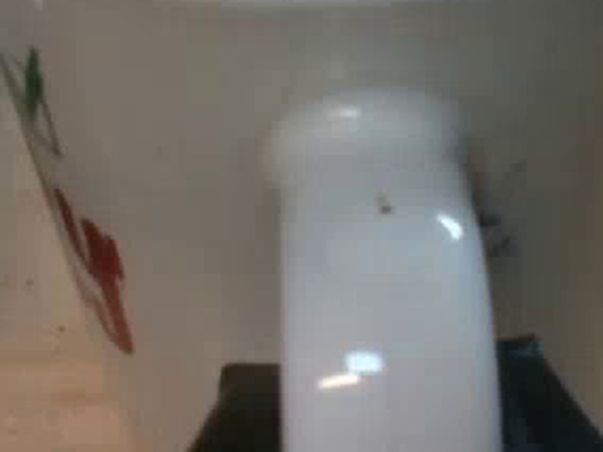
deeper of the spot at (321, 370) and the spot at (66, 170): The spot at (66, 170)
deeper of the spot at (194, 397) and the spot at (58, 344): The spot at (58, 344)
deeper of the spot at (30, 442) and the spot at (306, 122): The spot at (30, 442)
